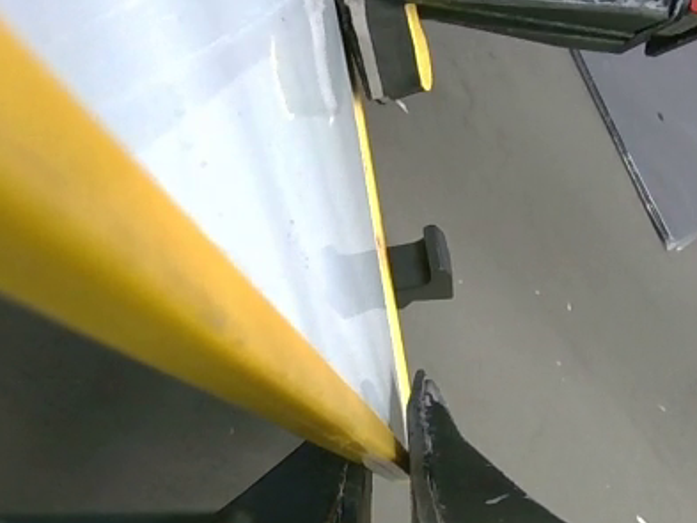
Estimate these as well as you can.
depth from camera for the spot at column 650, row 335
(in centimeters)
Answer: 31.5
From where this photo was taken, how far away is the spot at column 497, row 0, in centimeters?
Answer: 18.9
Does the camera see the spot at column 426, row 328 at a greater distance than the spot at column 667, row 137? (yes/no)
Answer: no
Estimate the distance between the camera and the spot at column 93, row 344. (in centimeters)
Answer: 15.4
